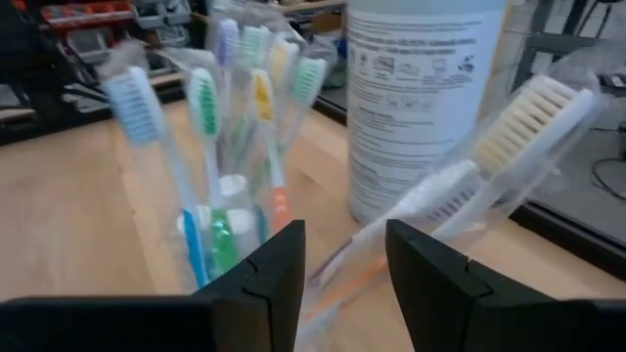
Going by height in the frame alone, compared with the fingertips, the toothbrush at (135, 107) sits higher.
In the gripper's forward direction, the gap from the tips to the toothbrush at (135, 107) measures 0.04 m.
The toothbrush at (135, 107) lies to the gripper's left.
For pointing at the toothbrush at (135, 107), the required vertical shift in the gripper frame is up.
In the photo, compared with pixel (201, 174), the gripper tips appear lower.
